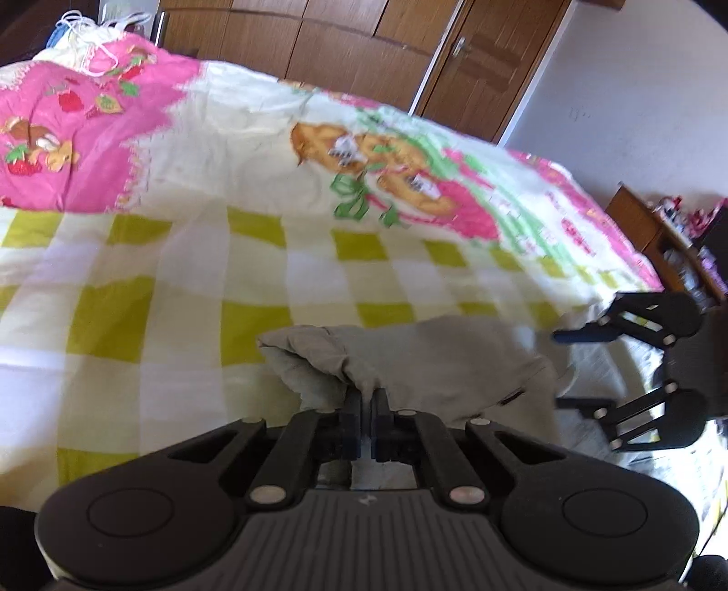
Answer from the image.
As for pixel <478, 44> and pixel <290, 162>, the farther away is pixel <478, 44>.
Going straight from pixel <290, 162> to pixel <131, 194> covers 25 centimeters.
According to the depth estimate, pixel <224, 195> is 34 centimeters from the camera.
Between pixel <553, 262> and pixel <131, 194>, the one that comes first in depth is pixel <131, 194>.
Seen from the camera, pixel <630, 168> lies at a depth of 166 centimeters.
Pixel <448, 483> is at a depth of 6 centimeters.
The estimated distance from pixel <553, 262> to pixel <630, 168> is 213 centimeters.
